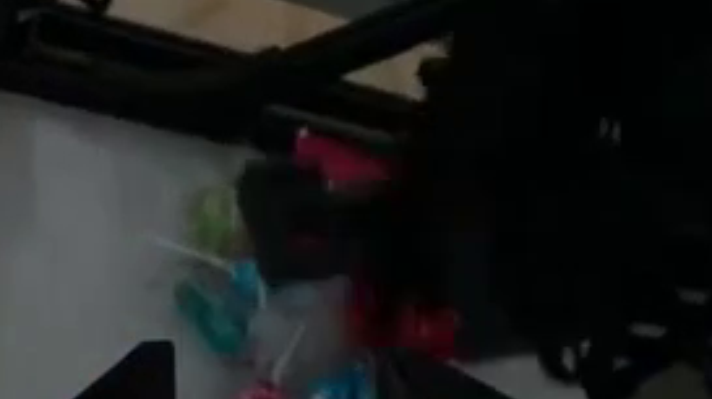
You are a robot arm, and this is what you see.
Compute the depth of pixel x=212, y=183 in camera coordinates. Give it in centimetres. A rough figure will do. About 47 cm from the camera.
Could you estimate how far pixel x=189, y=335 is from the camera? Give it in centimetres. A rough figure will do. I'd estimate 39 cm.
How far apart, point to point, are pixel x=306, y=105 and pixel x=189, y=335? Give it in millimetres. Approximately 192 mm.
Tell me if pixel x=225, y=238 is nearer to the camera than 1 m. yes
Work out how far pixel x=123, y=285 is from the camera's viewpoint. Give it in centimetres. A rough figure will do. About 40 cm from the camera.
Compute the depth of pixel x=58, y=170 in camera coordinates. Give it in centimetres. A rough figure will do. I'd estimate 43 cm.
